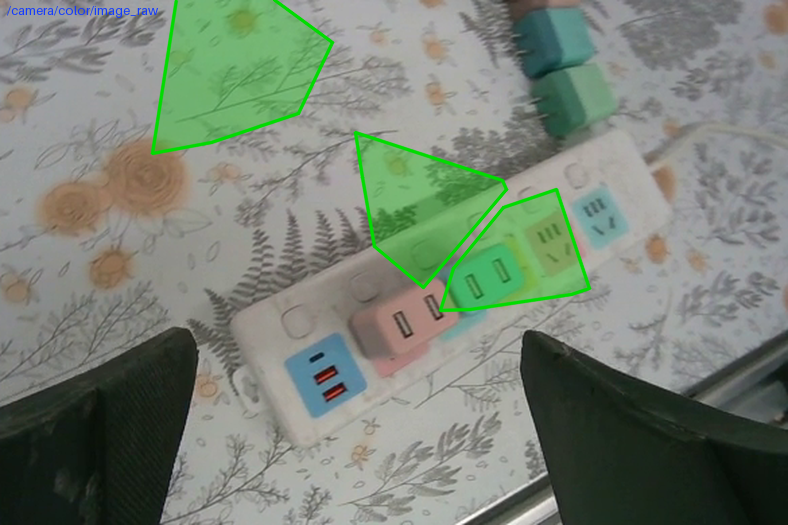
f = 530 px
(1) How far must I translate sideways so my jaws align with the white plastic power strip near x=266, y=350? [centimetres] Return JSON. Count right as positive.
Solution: {"right_cm": -4.6}
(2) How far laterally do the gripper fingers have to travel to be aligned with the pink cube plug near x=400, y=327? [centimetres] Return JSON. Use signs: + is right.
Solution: {"right_cm": 2.0}
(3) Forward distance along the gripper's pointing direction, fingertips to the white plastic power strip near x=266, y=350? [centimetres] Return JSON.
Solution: {"value_cm": 6.0}
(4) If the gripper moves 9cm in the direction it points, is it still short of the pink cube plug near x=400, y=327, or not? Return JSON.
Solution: {"value": false}
